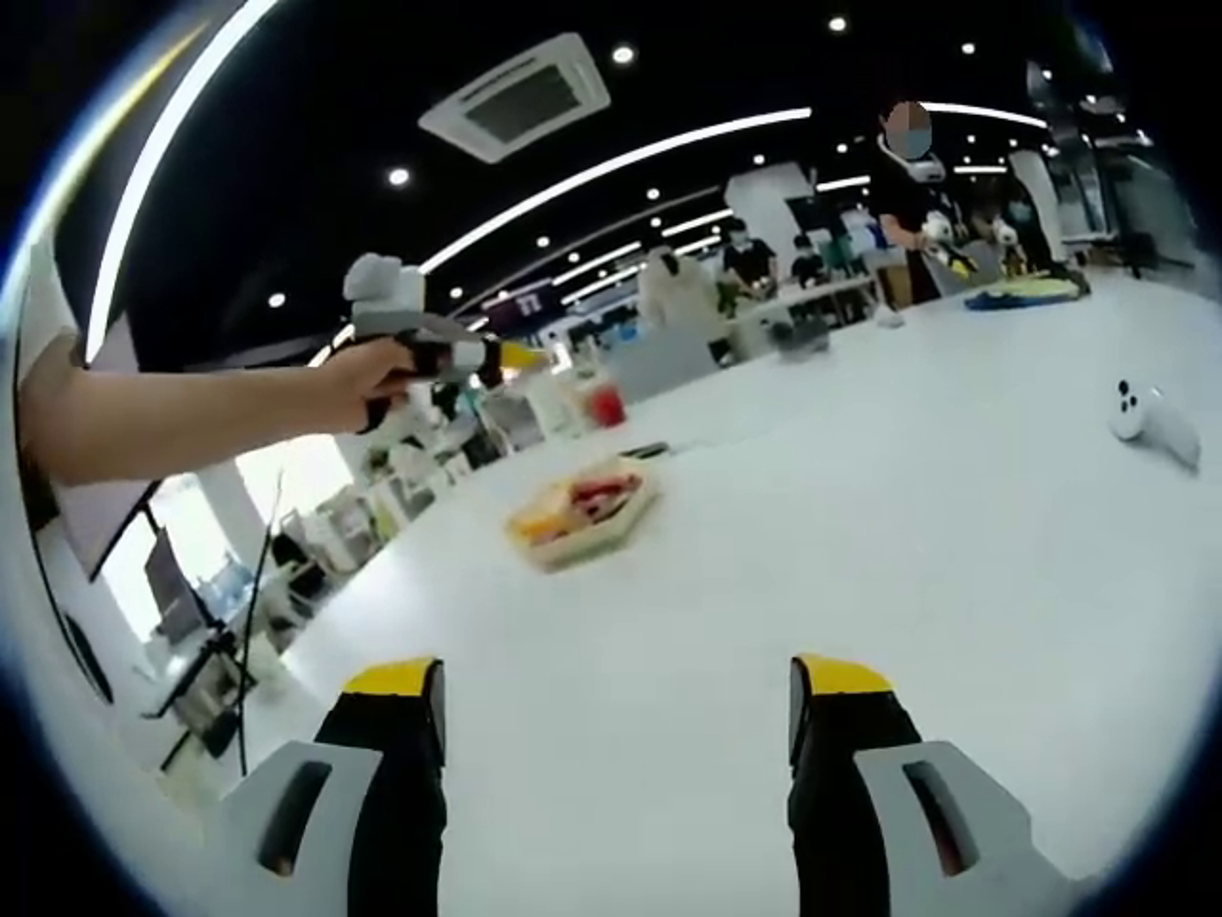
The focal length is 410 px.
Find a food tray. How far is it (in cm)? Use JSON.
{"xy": [604, 535], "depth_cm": 41.3}
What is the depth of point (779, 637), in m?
0.22
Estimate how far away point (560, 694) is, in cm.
25.1
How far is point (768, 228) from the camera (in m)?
4.53
